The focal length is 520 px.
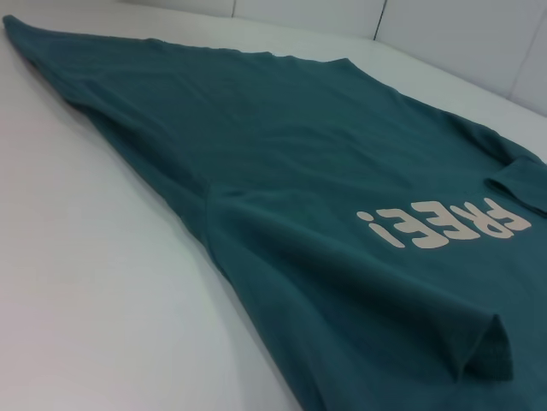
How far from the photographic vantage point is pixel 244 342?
0.836 feet

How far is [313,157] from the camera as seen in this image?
486 millimetres

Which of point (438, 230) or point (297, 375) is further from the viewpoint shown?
point (438, 230)

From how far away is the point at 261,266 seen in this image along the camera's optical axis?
299 millimetres

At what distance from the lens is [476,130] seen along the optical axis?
648 millimetres

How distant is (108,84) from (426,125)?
394mm

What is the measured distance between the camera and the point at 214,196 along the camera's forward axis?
1.212ft

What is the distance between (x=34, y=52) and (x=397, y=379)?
1.616 ft

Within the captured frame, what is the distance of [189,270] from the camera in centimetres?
29.4

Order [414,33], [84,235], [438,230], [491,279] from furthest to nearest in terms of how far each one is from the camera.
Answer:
1. [414,33]
2. [438,230]
3. [491,279]
4. [84,235]

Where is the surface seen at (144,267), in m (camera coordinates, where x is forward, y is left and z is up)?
(0.288, 0.068, -0.032)

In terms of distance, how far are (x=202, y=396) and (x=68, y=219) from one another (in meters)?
0.15

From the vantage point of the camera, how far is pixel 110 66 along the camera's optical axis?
0.58 m

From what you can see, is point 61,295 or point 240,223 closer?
point 61,295

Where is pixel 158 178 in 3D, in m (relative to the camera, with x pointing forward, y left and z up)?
(0.377, 0.079, 0.022)

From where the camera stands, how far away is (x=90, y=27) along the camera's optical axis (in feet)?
2.36

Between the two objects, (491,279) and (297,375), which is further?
(491,279)

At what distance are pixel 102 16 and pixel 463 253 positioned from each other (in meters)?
0.66

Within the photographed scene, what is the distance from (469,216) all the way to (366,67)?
1.868ft

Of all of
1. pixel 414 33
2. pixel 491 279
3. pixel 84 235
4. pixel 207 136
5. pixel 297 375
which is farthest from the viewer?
pixel 414 33

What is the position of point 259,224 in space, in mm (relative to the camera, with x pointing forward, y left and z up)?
(322, 5, -10)

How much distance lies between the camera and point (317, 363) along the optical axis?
0.788ft

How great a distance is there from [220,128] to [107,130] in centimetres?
11.0
